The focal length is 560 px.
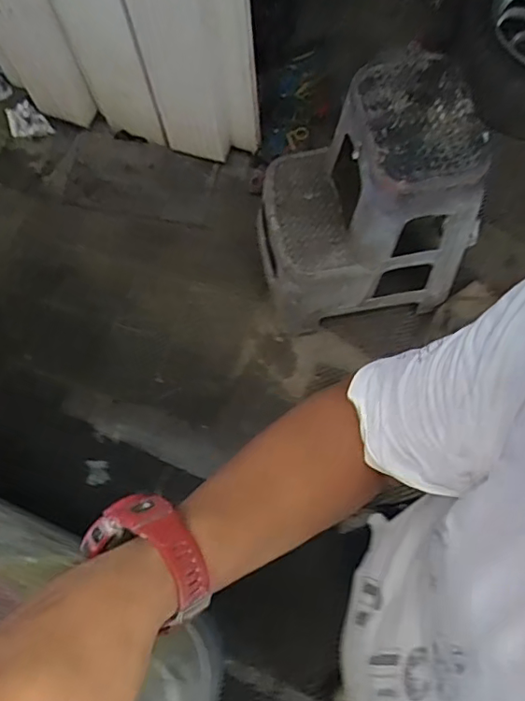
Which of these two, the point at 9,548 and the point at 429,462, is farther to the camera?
the point at 9,548

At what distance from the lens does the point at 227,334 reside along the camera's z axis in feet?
5.48

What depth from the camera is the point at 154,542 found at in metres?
0.30

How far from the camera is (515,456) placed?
0.28 m

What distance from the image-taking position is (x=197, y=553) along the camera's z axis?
30.8cm

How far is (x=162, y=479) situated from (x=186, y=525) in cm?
129.3

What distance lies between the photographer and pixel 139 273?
1.77 meters

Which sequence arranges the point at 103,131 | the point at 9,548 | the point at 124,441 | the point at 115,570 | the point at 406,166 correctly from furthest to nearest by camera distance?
the point at 103,131
the point at 124,441
the point at 406,166
the point at 9,548
the point at 115,570

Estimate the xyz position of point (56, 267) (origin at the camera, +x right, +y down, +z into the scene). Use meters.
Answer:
(-0.645, -0.259, 1.756)

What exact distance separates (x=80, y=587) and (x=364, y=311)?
135.9 centimetres

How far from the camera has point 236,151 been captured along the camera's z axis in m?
1.77

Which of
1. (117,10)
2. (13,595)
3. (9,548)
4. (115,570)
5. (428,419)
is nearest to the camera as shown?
(115,570)

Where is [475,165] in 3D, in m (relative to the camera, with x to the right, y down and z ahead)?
(0.414, -0.359, 1.092)

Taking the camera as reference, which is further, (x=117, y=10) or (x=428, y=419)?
(x=117, y=10)

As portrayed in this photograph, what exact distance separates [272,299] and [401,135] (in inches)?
26.97

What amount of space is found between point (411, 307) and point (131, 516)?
4.427 ft

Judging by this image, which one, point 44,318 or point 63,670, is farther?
point 44,318

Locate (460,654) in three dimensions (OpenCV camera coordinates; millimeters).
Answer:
(111, 171, 315)

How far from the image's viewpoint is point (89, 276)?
5.810ft

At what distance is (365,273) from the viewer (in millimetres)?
1371

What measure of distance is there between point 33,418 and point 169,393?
0.38 m

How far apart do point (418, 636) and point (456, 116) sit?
40.41 inches

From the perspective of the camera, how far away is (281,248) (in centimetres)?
136.9
